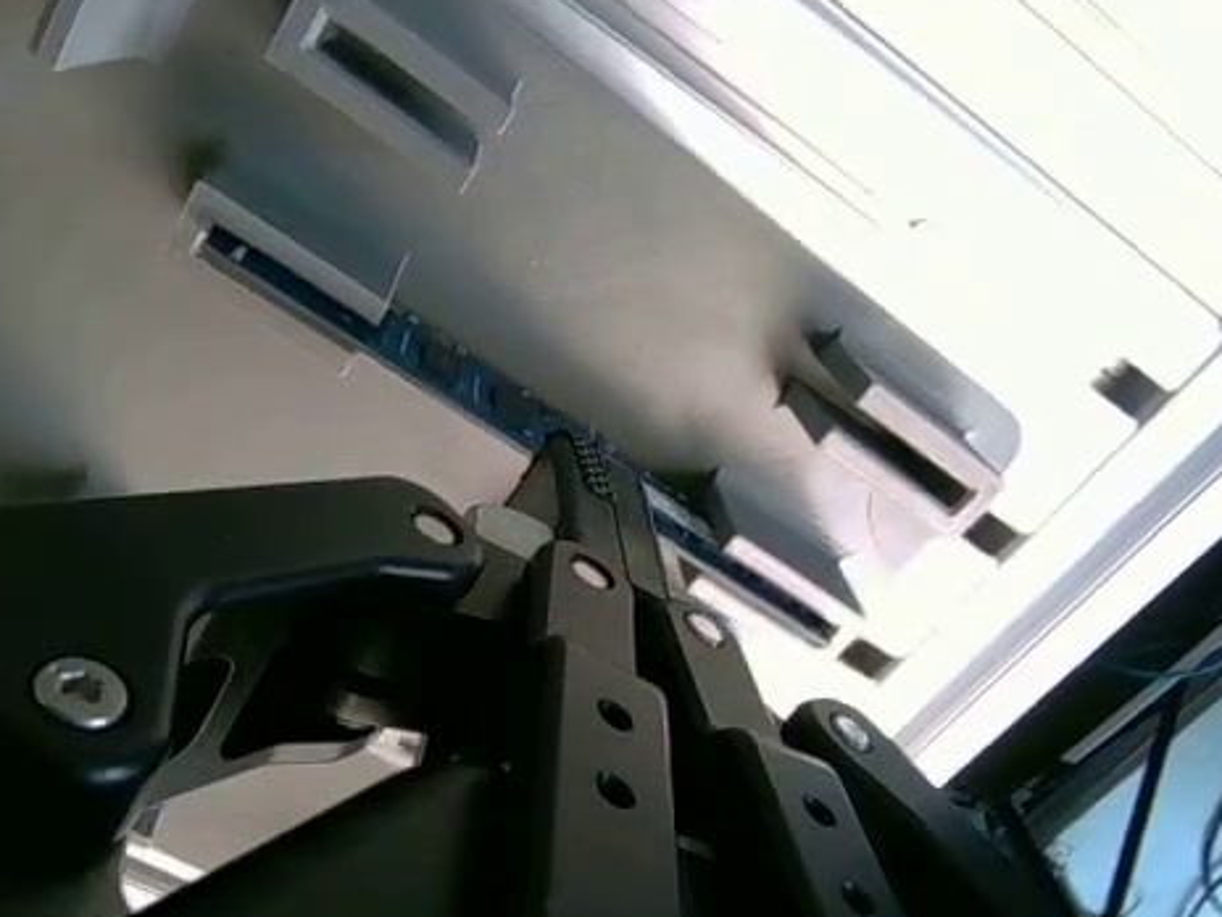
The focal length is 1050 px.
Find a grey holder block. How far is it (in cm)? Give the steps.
Location: (338, 43)
Edges: (360, 124), (417, 32)
Size in the image = sqrt((417 - 360)^2 + (124 - 32)^2) = 108 px
Real size: about 1.5 cm
Distance from the camera = focal length * real size / size in the image = 1050 * 1.5 / 108 = 14.6 cm
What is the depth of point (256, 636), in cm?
10.0
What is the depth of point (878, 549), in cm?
22.2
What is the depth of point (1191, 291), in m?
0.20
